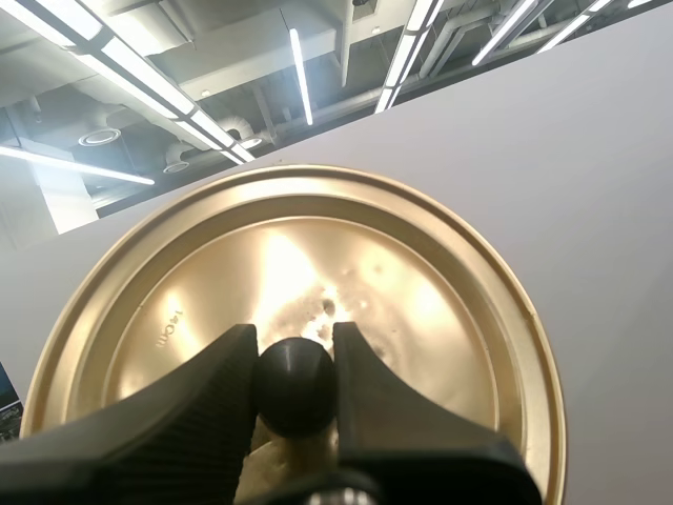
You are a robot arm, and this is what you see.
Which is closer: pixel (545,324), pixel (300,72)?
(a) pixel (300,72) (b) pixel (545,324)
b
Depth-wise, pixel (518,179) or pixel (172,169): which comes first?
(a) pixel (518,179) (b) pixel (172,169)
a
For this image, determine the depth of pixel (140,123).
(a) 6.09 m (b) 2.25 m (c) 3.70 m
c
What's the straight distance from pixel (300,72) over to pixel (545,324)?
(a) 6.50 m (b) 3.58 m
b
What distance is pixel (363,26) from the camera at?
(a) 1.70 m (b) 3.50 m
b
